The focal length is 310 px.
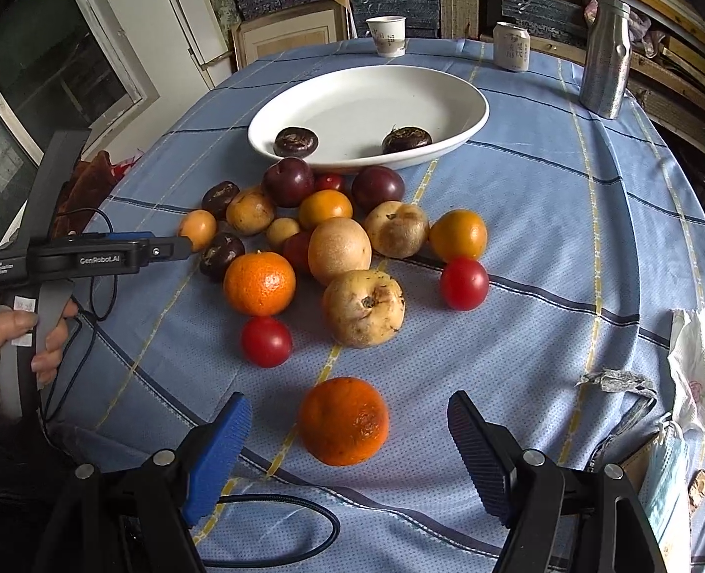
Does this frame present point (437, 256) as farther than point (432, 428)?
Yes

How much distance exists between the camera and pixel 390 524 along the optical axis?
125 mm

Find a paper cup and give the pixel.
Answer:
[388,35]

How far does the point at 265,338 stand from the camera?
17.1 centimetres

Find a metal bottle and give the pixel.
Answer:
[606,59]

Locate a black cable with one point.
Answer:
(337, 526)

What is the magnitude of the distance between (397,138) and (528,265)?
0.15m

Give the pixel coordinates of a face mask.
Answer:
[668, 478]

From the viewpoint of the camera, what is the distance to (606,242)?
18.7cm

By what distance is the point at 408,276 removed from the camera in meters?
0.21

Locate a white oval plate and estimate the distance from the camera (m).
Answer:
(349, 94), 0.354 m

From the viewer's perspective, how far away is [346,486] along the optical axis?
0.14 m

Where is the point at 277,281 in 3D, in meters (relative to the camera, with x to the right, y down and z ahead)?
(-0.045, -0.004, 0.182)

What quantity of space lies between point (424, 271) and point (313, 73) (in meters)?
0.49

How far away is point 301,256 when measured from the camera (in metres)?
0.20

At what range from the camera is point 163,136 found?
0.46 meters

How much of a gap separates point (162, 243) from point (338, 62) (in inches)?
20.28

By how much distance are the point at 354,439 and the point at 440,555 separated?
8.5 cm

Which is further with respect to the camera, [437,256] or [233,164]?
[233,164]

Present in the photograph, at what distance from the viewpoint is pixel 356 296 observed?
161 mm

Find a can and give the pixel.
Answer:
[511, 45]

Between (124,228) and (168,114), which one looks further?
(168,114)

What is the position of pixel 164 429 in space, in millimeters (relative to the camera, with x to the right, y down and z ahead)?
(-137, 100, 174)
